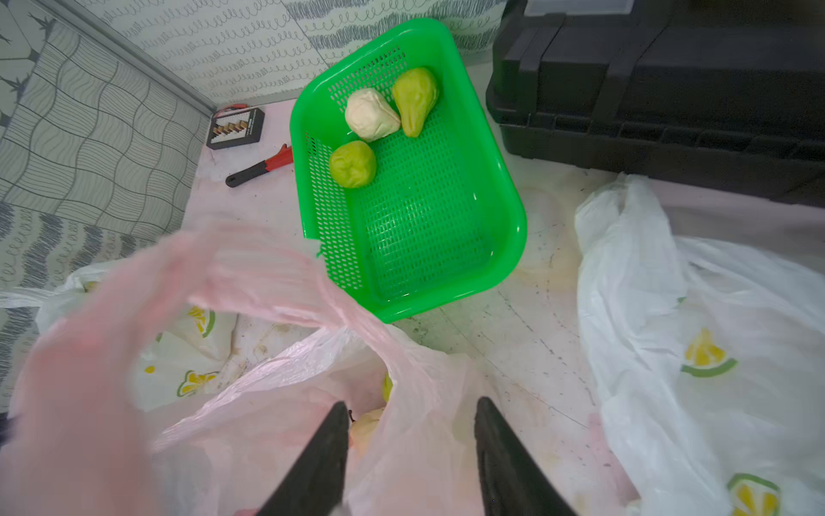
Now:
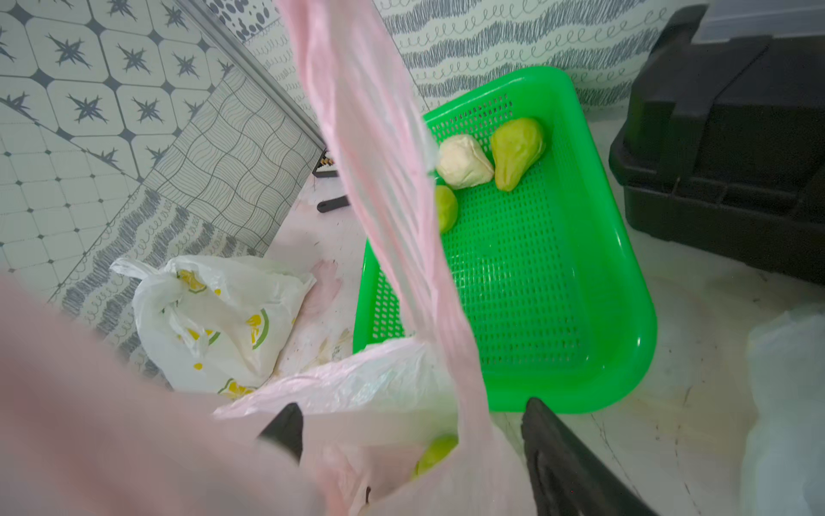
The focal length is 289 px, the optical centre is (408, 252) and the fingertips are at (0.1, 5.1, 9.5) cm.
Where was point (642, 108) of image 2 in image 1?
[501, 65]
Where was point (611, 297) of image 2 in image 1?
[499, 207]
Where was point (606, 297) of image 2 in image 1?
[496, 208]
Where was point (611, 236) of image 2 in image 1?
[493, 163]
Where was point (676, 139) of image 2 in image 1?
[524, 86]
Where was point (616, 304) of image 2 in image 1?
[503, 211]
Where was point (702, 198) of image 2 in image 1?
[544, 126]
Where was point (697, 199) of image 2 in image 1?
[541, 128]
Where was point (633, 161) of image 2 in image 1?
[500, 104]
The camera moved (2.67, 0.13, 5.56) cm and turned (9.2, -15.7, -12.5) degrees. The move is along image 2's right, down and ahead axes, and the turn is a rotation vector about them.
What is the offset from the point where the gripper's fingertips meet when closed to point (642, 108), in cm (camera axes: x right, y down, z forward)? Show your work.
Match in image 1: (501, 65)
Lens distortion: small, but non-square pixels can throw off triangulation
Depth by eye ≈ 20.0 cm
Right of the camera ≈ 16.2 cm
Down from the camera ≈ -9.3 cm
Offset = (right, down, depth) - fingertips = (16.2, -9.3, 20.0) - (0.1, 5.1, 9.5) = (16.1, -14.4, 10.5) cm
Between the fingers? no
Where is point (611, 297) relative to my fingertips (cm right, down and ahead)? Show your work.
Match in image 1: (499, 207)
Lens distortion: small, but non-square pixels can throw off triangulation
Depth by eye ≈ 22.9 cm
Right of the camera ≈ 16.1 cm
Down from the camera ≈ 3.3 cm
Offset = (right, down, depth) - fingertips = (16.1, 3.3, 22.9) - (0.1, 5.1, 9.5) = (16.0, -1.8, 13.4) cm
Between the fingers? no
